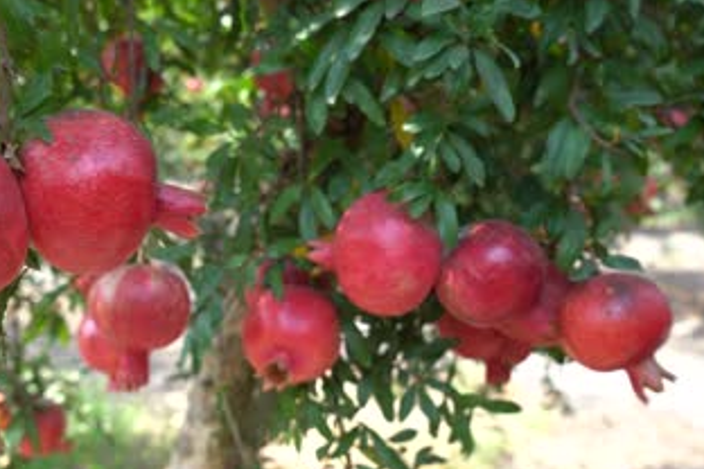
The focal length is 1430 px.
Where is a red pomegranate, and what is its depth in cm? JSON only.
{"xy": [98, 192], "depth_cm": 78.8}
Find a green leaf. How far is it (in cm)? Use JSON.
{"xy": [495, 84], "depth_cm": 102.9}
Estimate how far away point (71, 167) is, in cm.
78.5
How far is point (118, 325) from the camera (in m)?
1.16
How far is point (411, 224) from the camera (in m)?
1.05
